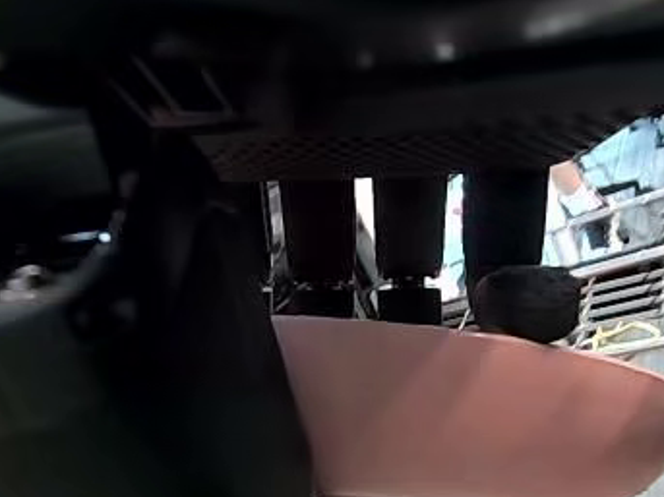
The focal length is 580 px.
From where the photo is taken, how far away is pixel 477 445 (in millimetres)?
87

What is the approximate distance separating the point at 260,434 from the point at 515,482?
0.05 metres

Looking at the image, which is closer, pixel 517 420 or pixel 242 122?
pixel 242 122

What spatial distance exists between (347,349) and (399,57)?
45mm

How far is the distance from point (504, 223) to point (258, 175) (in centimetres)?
4.8

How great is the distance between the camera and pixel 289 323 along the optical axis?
8.6 cm

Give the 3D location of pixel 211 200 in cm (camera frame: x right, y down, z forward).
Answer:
(-1.2, -0.5, 6.3)

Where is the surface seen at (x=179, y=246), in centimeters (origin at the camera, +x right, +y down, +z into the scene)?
(-1.4, 0.0, 5.6)

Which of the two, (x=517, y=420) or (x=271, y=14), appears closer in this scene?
(x=271, y=14)

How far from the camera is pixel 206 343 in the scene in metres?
0.06

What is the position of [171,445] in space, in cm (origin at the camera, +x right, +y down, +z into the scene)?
(-1.5, 1.8, 5.3)

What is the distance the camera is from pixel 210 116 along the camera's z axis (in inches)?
2.33

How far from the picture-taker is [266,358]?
6.5 centimetres

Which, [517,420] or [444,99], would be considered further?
[517,420]

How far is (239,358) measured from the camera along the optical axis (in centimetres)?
6.0

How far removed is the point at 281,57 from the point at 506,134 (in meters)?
0.03

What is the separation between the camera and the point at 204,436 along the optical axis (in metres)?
0.06

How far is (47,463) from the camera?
0.05 m

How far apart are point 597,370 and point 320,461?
0.155ft

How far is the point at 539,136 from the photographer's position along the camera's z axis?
7.1 centimetres

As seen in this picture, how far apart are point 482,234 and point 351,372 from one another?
42mm
